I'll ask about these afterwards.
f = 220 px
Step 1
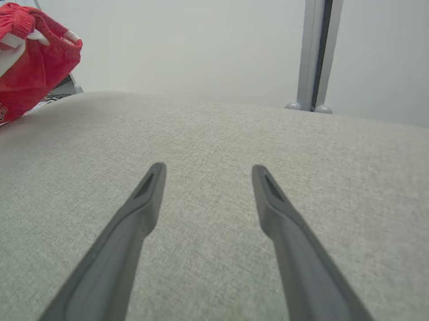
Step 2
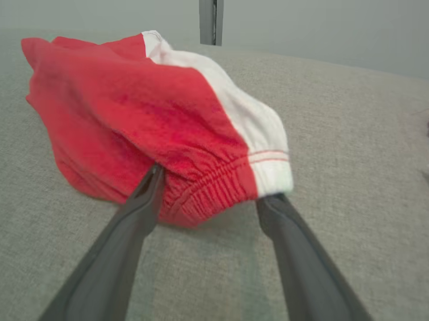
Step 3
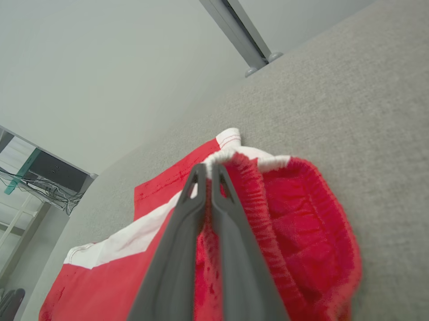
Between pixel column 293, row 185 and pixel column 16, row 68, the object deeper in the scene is pixel column 16, row 68.
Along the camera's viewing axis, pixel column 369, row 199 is 12 centimeters out.
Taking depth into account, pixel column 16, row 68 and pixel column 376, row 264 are 96 centimeters apart.
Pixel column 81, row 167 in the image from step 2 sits 13 centimeters from the camera.
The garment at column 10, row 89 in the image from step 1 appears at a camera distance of 32 centimeters.
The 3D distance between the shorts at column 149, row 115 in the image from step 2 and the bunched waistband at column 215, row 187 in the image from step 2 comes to 5 centimeters.
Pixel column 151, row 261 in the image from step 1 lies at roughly 13 centimeters from the camera.
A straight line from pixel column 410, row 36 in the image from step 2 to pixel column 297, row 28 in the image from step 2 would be 24 centimeters long.
